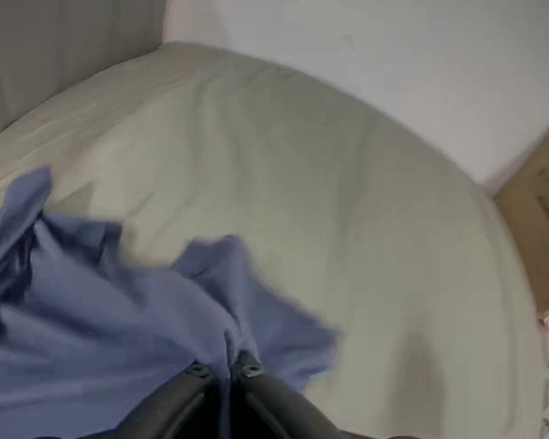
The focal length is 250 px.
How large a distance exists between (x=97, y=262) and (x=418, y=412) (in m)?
0.353

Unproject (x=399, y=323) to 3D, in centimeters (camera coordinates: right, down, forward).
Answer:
(14.7, 11.2, 25.5)

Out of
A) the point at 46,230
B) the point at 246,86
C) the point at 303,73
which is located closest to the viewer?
the point at 46,230

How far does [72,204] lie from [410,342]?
398 mm

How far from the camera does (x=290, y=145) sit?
39.9 centimetres

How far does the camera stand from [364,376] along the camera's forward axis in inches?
7.96

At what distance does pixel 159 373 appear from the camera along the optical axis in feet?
0.487

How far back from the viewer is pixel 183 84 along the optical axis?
17.84 inches

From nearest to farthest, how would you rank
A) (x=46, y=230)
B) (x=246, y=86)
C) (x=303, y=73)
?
(x=46, y=230) → (x=246, y=86) → (x=303, y=73)

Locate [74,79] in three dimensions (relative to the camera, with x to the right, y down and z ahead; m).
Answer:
(-0.397, -0.317, 0.373)

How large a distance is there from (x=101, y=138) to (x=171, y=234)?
19.4cm

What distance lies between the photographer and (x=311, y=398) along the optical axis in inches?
6.89

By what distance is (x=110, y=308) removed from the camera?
15.5 cm

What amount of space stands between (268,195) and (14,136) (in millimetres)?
403

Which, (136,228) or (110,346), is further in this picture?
(136,228)

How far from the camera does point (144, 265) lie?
0.642 feet

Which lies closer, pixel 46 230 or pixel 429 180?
pixel 46 230

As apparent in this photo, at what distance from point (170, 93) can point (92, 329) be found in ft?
1.367

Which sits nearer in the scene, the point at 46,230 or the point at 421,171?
the point at 46,230

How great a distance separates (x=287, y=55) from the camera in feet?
2.430

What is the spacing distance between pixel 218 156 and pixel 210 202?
0.282 ft

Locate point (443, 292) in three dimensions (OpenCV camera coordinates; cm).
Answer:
(25.6, 9.7, 31.9)

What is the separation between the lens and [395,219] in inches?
14.74
